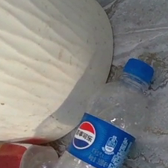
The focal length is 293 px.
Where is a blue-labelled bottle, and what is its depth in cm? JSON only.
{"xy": [101, 142], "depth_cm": 26.3}
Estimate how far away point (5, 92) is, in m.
0.24
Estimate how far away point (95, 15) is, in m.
0.33
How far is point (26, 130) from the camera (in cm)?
30.6
